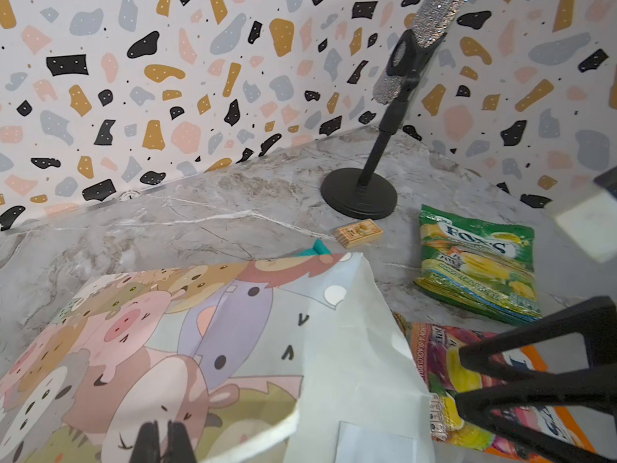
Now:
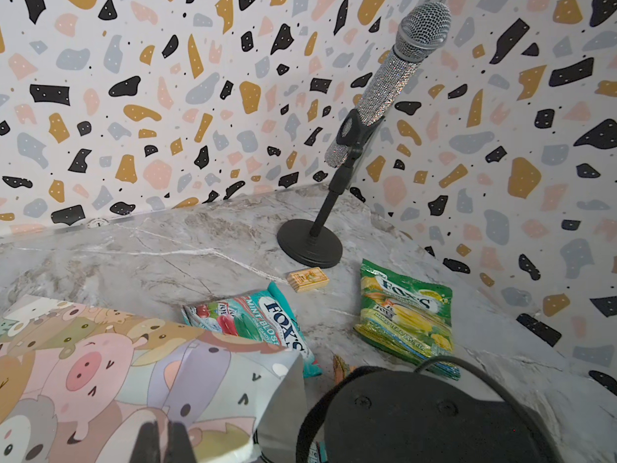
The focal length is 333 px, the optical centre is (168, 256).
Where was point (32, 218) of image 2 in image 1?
[65, 197]
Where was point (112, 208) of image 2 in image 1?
[142, 179]
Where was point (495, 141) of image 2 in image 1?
[592, 44]
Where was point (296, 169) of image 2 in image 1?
[339, 112]
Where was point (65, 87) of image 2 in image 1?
[81, 55]
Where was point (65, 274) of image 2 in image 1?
[101, 251]
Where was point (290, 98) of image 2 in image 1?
[329, 31]
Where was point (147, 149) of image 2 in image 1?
[173, 111]
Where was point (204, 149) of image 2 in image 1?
[234, 103]
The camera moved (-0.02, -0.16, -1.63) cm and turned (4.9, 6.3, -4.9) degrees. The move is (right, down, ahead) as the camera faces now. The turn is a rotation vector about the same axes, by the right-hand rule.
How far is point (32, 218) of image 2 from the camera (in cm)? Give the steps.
Same point in image 1: (65, 197)
Lens distortion: small
Without the rotation = (65, 197) rotated by (-4.9, -6.3, 4.9) degrees = (29, 214)
Parallax in y = 214 − 218 = -4 px, too small to triangulate
Depth ≈ 56.9 cm
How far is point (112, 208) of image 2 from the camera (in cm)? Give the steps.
Same point in image 1: (142, 179)
Lens distortion: small
Without the rotation = (142, 179) rotated by (-4.9, -6.3, 4.9) degrees = (111, 204)
Parallax in y = 204 − 208 = -4 px, too small to triangulate
Depth ≈ 62.2 cm
